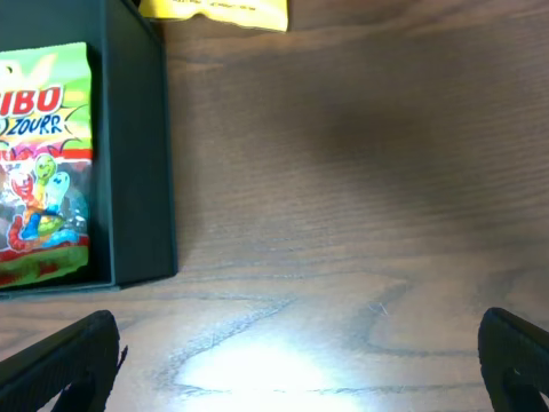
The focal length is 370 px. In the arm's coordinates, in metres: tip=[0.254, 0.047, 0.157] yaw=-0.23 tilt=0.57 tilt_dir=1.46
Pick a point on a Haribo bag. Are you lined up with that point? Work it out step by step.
Haribo bag: at (10, 96)
Where the gripper would land: (312, 287)
Gap right in the picture ≈ -0.224 m
Gap up in the picture ≈ 0.139 m
Picture right, in the arm's axes = (cos(yaw), sin(yaw)) = (cos(-0.23), sin(-0.23)) = (0.974, -0.228)
Picture up, in the arm's axes = (-sin(yaw), cos(yaw)) = (0.228, 0.974)
Move = gap right · picture right + gap up · picture up = -0.224 · (0.974, -0.228) + 0.139 · (0.228, 0.974) = (-0.186, 0.186) m
Target = tip + move = (0.254, 0.047) + (-0.186, 0.186) = (0.068, 0.233) m
Length of the move = √((-0.186)² + 0.186²) = 0.263 m
Lined up (within 0.02 m)? 0.263 ≥ 0.02, so no
